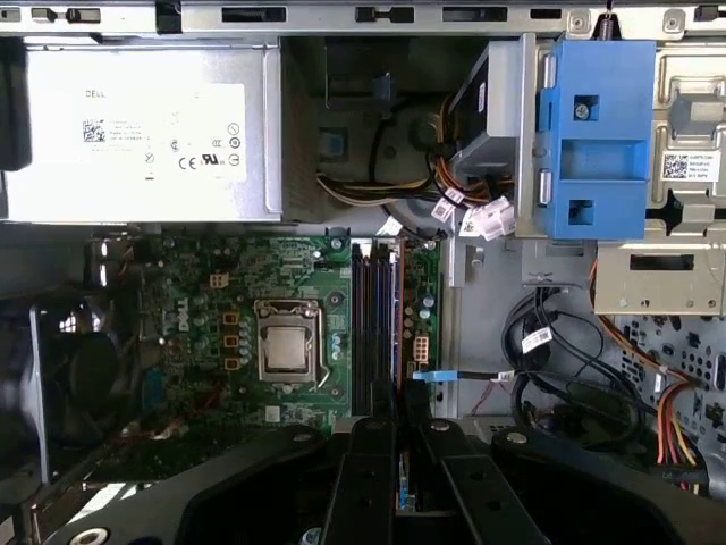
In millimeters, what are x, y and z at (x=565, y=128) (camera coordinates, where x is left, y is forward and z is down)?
(-84, 186, -62)

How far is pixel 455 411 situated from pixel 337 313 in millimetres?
131

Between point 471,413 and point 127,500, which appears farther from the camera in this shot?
point 471,413

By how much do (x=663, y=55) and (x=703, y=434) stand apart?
224mm

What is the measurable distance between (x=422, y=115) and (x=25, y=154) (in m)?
0.256

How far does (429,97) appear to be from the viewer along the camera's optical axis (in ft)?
1.113

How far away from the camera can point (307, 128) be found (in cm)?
29.0

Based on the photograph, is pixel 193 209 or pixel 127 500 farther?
pixel 193 209

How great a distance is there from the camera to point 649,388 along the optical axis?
32.3 cm

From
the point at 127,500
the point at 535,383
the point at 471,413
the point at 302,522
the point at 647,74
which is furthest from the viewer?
the point at 471,413

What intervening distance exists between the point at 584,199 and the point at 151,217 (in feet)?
0.639

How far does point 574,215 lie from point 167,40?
195mm

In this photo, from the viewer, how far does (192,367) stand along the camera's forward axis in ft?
1.188

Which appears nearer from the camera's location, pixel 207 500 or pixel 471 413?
pixel 207 500

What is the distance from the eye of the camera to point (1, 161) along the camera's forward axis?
0.199 meters

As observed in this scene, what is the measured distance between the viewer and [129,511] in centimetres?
8.0

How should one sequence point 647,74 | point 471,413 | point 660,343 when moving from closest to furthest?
point 647,74 < point 660,343 < point 471,413

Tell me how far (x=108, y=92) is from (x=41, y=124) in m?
0.035

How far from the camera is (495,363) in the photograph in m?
0.373

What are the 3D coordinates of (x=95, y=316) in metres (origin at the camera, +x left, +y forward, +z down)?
(0.159, 0.263, 0.023)

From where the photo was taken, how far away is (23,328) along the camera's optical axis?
0.221 meters

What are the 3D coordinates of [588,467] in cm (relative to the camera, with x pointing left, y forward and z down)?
(-4.8, 9.5, 4.0)

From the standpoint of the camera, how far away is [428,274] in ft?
1.148
